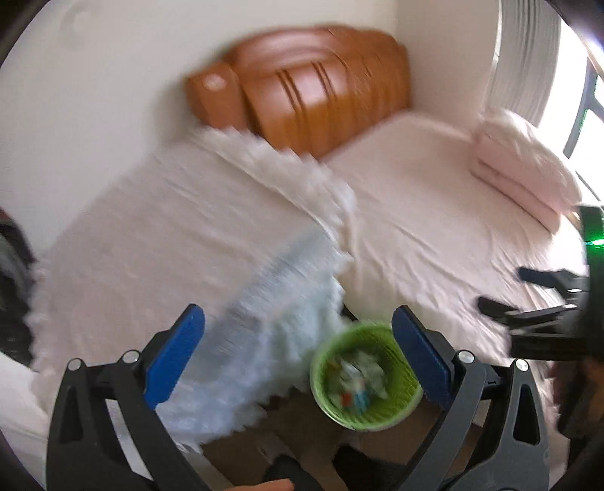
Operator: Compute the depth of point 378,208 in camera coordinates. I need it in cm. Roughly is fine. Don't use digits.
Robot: seventy-seven centimetres
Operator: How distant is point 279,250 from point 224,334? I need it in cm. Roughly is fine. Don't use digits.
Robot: fourteen centimetres
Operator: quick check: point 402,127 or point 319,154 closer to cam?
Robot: point 319,154
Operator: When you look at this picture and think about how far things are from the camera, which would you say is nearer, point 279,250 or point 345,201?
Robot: point 279,250
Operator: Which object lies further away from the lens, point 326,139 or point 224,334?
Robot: point 326,139
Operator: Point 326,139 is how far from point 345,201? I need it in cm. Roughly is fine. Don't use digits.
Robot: sixty-four centimetres
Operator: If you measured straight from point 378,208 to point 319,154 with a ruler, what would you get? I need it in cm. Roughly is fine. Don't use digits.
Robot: thirty-five centimetres
